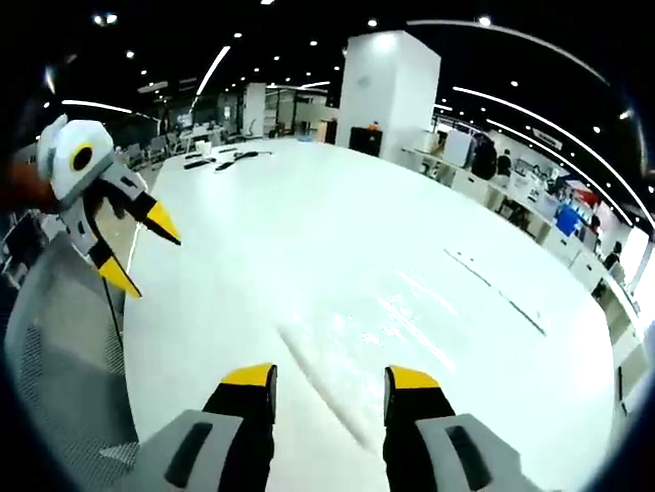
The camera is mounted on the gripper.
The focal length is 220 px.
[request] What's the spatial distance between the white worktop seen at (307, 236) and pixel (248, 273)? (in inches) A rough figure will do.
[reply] roughly 6 in
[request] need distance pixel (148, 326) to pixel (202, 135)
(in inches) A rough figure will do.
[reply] roughly 212 in
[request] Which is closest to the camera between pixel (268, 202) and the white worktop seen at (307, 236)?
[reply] the white worktop seen at (307, 236)
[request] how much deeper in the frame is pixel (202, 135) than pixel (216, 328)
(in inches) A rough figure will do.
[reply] roughly 138 in
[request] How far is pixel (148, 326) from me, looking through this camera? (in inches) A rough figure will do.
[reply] roughly 8 in
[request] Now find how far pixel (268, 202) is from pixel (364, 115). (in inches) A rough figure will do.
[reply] roughly 101 in
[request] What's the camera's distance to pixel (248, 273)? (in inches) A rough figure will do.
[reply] roughly 12 in
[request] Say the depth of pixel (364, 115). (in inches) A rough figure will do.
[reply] roughly 89 in
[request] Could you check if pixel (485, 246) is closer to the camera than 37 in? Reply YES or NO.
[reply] YES
